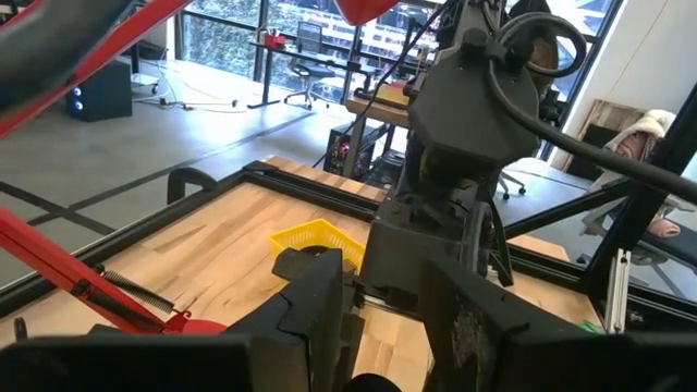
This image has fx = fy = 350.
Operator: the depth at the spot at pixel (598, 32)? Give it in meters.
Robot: 3.59 m.
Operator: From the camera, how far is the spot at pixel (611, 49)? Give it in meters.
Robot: 3.50 m.
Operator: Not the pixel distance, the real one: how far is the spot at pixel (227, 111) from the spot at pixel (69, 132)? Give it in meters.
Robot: 1.68 m.
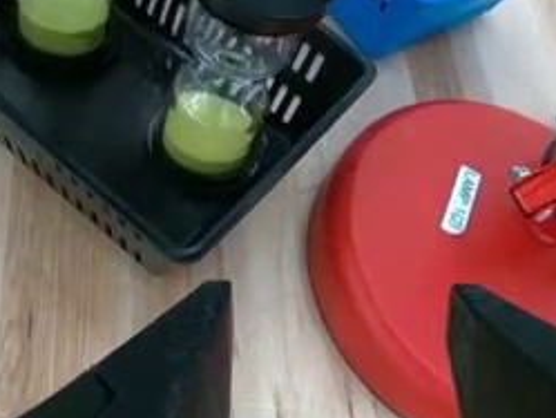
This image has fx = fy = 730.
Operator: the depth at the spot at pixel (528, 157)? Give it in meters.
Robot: 0.31 m.
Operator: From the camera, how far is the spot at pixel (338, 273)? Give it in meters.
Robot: 0.26 m.
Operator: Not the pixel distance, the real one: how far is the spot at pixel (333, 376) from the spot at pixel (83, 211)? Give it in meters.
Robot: 0.11 m.
